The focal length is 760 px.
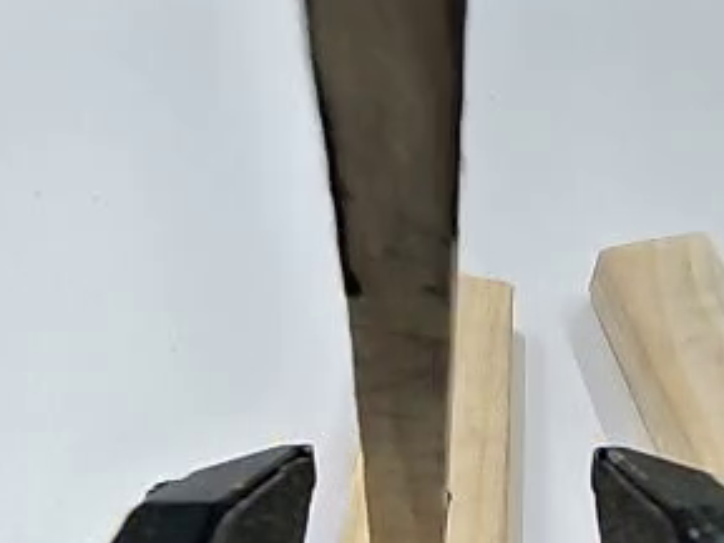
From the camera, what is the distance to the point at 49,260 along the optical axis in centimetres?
27.2

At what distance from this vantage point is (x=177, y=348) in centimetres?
23.6

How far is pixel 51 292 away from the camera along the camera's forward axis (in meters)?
0.258

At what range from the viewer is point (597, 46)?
1.298 feet

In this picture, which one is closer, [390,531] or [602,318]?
[390,531]

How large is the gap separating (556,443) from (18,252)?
0.616 feet

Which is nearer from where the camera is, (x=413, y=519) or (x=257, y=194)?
(x=413, y=519)

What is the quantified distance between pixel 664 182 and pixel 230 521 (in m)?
0.269

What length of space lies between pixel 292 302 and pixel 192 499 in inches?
6.90

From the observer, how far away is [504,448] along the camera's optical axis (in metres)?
0.173

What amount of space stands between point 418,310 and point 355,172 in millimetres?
14

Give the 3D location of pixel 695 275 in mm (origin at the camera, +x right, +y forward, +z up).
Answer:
(97, 217, 0)

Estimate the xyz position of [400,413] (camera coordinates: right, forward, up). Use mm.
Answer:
(4, 79, -15)

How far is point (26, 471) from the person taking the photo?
0.202m

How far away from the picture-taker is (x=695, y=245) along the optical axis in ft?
0.750

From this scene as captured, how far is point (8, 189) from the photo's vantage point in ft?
1.004

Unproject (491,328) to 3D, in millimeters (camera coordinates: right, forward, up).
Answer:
(35, 206, -15)

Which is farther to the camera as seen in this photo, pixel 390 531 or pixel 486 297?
pixel 486 297

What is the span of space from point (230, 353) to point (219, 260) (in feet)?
0.152

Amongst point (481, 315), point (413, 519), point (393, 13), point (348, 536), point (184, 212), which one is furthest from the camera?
point (184, 212)

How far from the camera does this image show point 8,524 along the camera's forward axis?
189 millimetres

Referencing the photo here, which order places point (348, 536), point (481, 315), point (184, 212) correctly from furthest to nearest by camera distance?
point (184, 212) > point (481, 315) > point (348, 536)

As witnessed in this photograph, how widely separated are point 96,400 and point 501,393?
0.113 metres
